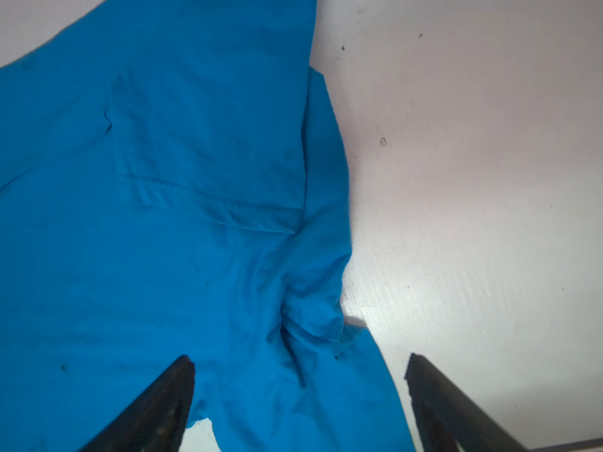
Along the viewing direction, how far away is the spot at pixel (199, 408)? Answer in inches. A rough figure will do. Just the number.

9

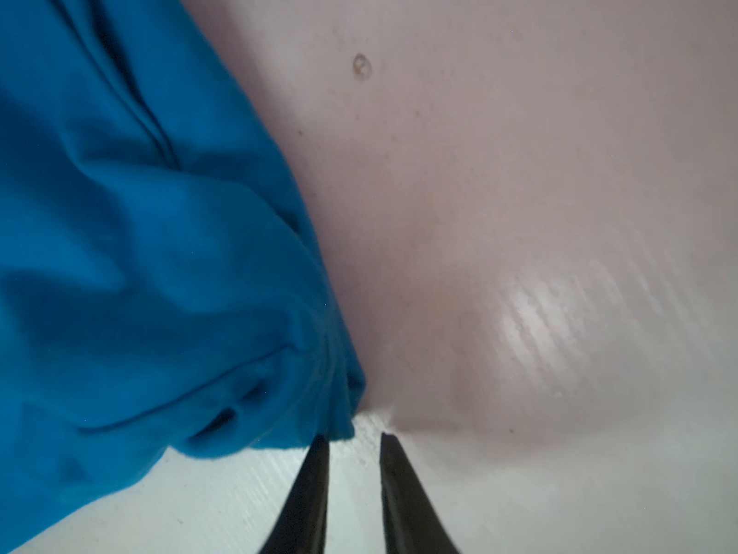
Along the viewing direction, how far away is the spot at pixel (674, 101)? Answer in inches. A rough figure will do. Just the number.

3

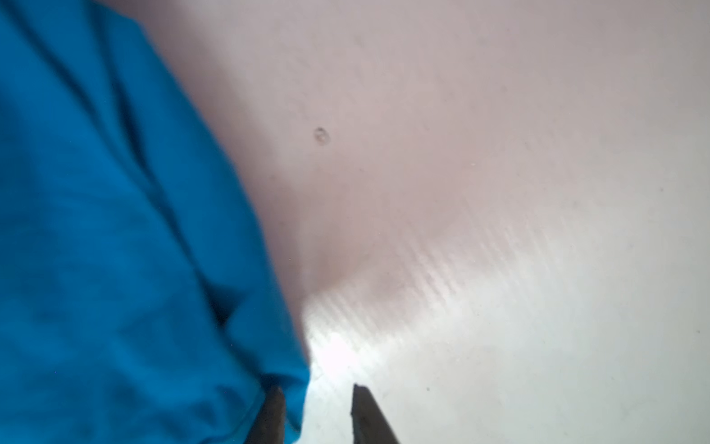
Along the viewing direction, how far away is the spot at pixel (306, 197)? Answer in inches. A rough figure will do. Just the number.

4

